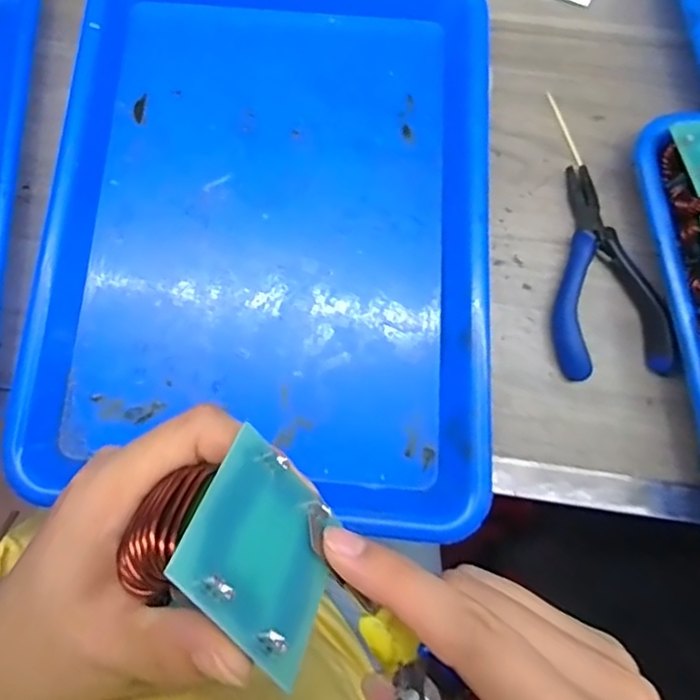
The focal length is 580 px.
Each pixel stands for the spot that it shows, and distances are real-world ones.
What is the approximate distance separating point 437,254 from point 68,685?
0.889 feet

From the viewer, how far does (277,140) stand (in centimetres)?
34.9

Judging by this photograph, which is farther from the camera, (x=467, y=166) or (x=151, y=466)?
(x=467, y=166)

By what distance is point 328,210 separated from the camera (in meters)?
0.35

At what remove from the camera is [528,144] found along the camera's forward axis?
37.1 centimetres

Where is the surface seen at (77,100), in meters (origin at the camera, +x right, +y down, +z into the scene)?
(-0.163, -0.150, 0.311)

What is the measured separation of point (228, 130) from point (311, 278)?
0.365ft

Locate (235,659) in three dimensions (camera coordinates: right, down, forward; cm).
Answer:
(-2.8, 7.0, 14.7)

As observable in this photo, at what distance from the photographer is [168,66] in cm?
34.0

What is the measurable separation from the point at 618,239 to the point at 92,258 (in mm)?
317

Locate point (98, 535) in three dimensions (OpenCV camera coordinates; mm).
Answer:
(-72, 51, 168)

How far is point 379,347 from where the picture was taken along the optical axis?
34.8cm

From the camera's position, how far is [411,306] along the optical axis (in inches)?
13.84

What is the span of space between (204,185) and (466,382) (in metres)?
0.19

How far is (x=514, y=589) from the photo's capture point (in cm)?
20.5

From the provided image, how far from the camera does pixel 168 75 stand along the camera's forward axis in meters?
0.34

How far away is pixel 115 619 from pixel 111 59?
0.31m

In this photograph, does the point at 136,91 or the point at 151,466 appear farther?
the point at 136,91

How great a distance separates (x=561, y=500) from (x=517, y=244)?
146 mm

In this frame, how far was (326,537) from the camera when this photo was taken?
0.573 feet

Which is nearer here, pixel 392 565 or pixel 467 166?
pixel 392 565
